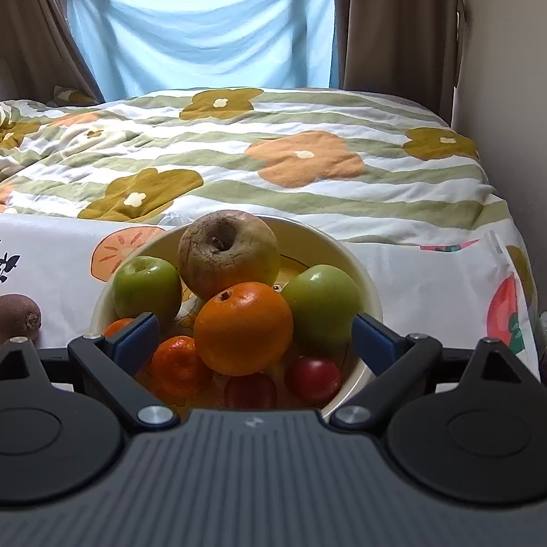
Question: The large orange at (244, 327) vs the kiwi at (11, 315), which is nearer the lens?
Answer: the large orange

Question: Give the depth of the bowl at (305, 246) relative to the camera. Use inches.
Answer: 10.9 in

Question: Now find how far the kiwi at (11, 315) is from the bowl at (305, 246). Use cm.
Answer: 25.8 cm

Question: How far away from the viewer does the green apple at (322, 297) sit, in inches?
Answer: 7.9 in

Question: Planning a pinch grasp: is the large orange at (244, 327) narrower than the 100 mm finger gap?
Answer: yes

